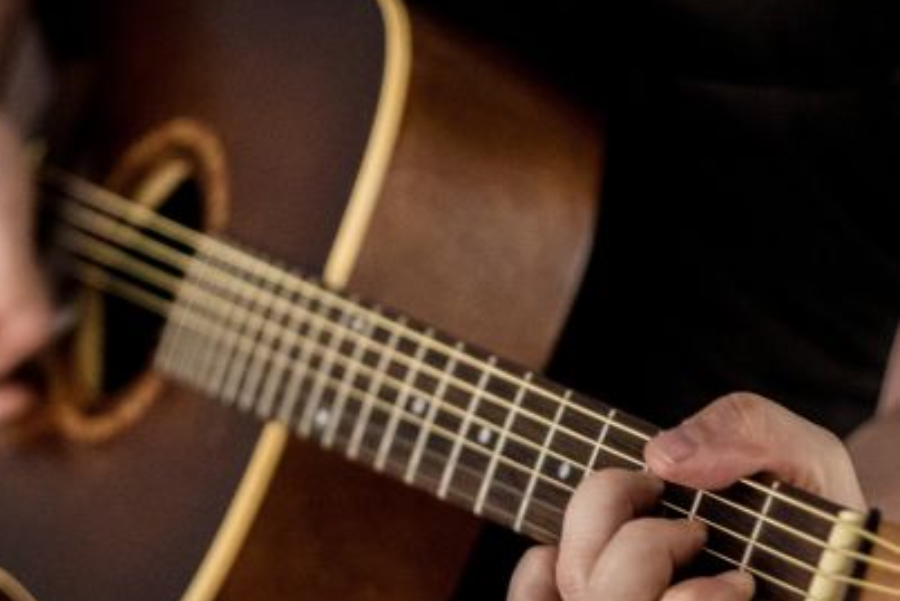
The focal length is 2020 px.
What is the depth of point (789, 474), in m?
0.536
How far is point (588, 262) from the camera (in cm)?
69.0
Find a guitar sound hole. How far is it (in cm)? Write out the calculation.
Position in the image: (139, 278)
Opposite edges: (83, 439), (195, 123)
Apparent size = sqrt((195 - 83)**2 + (439 - 123)**2) = 335 px
Physical size ~ 12.5 cm
Depth = focal length * physical size / apparent size = 2020 * 12.5 / 335 = 75.4 cm
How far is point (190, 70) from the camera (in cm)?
76.0
